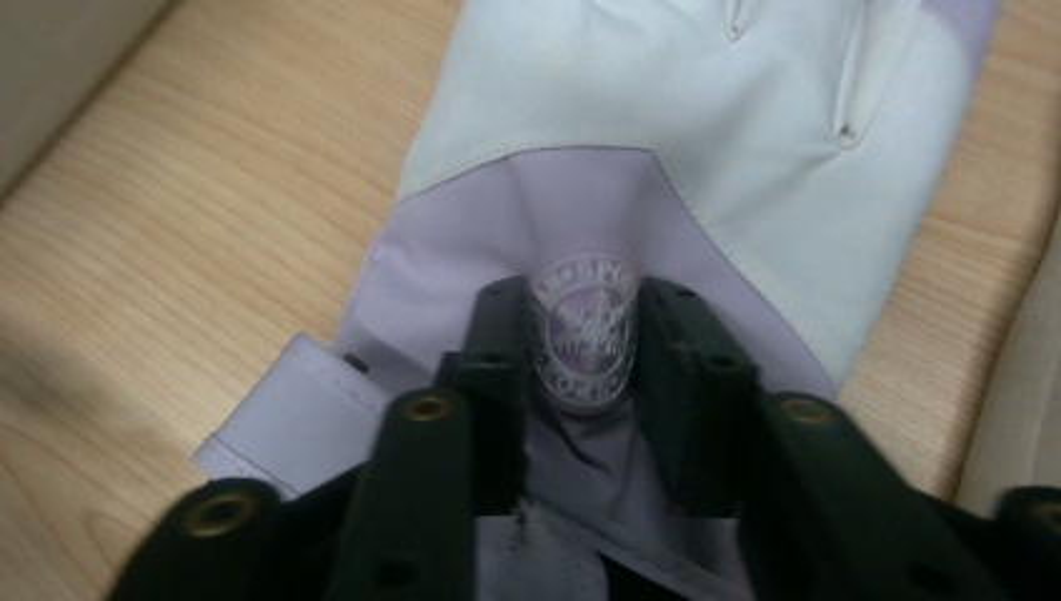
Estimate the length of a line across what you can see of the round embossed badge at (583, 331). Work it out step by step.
True size ≈ 3.1 cm
Edges: (580, 412), (586, 254)
Size in the image = √((586 - 580)² + (412 - 254)²) = 158 px
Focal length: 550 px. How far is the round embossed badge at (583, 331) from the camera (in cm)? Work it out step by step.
Depth = focal length · true size / size in the image = 550 · 3.1 / 158 = 10.8 cm
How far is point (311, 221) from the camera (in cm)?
17.9
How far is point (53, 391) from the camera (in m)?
0.17
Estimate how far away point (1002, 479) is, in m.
0.14
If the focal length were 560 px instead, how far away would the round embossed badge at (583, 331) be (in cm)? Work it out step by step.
Depth = focal length · true size / size in the image = 560 · 3.1 / 158 = 11.0 cm
